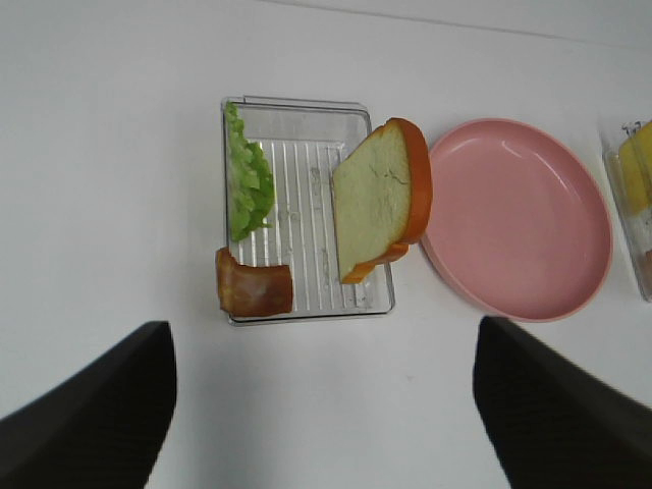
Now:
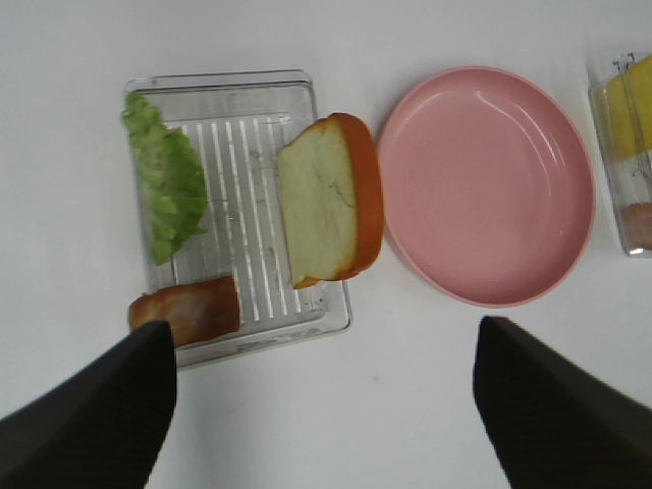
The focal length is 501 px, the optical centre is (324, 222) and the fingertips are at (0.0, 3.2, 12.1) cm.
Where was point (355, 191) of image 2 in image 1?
[410, 171]
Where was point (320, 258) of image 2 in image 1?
[371, 241]
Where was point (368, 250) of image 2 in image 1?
[418, 219]
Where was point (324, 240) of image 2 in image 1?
[377, 224]
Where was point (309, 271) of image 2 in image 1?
[358, 258]
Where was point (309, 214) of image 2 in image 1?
[362, 208]
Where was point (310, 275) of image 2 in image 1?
[359, 262]
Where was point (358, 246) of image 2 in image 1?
[409, 215]
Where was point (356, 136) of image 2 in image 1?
[411, 131]
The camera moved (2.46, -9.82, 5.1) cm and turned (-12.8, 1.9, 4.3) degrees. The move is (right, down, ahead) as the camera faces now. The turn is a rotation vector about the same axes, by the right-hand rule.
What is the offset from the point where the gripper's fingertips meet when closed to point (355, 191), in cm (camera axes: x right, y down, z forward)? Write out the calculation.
In image 1: (410, 171)
Lens distortion: small
Corrected for the turn = (410, 171) rotated by (12.8, -1.9, -4.3) degrees = (388, 48)
Disparity in y = 48 - 191 = -143 px
Pixels from centre = 48 - 222 = -174 px
Depth = (focal length · move down - pixels from centre · move ahead) / disparity = (501 · (-9.82) - (-174) · 5.1) / (-143) = (-4919.82 - (-887.4)) / (-143) = -4032.42 / (-143) = 28.2 cm
Right of the camera = (x - centre x) · depth / focal length = (355 - 324) · 28.2 / 501 = 1.7 cm
Down from the camera = (y - centre y) · depth / focal length = (191 - 222) · 28.2 / 501 = -1.7 cm
Offset = (right, down, depth) - fingertips = (1.7, -1.7, 28.2) - (0.0, 3.2, 12.1) = (1.7, -4.9, 16.1) cm
Would the fingertips close on that exact spot? no
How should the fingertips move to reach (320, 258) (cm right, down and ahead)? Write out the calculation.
In image 1: (371, 241)
Lens distortion: small
Corrected for the turn = (371, 241) rotated by (12.8, -1.9, -4.3) degrees = (352, 125)
Disparity in y = 125 - 258 = -133 px
Pixels from centre = 125 - 222 = -97 px
Depth = (focal length · move down - pixels from centre · move ahead) / disparity = (501 · (-9.82) - (-97) · 5.1) / (-133) = (-4919.82 - (-494.7)) / (-133) = -4425.12 / (-133) = 33.3 cm
Right of the camera = (x - centre x) · depth / focal length = (320 - 324) · 33.3 / 501 = -0.3 cm
Down from the camera = (y - centre y) · depth / focal length = (258 - 222) · 33.3 / 501 = 2.4 cm
Offset = (right, down, depth) - fingertips = (-0.3, 2.4, 33.3) - (0.0, 3.2, 12.1) = (-0.3, -0.8, 21.2) cm
Would the fingertips close on that exact spot? no
